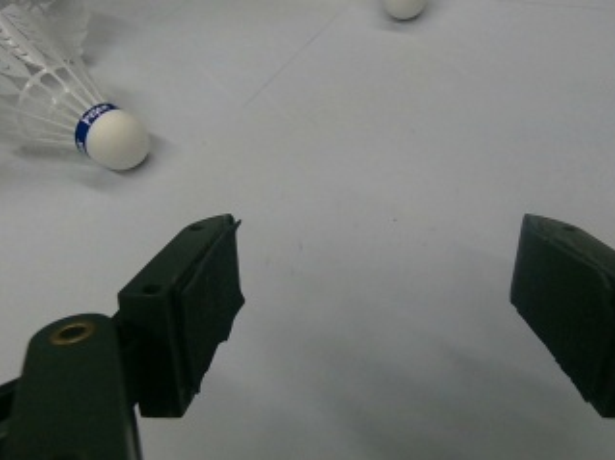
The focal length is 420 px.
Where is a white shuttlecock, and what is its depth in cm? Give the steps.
Position in the image: (14, 85)
Edges: (4, 138), (80, 62)
Span in the image = sqrt((80 - 4)**2 + (138 - 62)**2) = 107 px
Real span ~ 4.7 cm
Depth = focal length * real span / span in the image = 420 * 4.7 / 107 = 18.4 cm
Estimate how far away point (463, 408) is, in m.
0.112
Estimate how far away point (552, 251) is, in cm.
8.3
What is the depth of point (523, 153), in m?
0.166
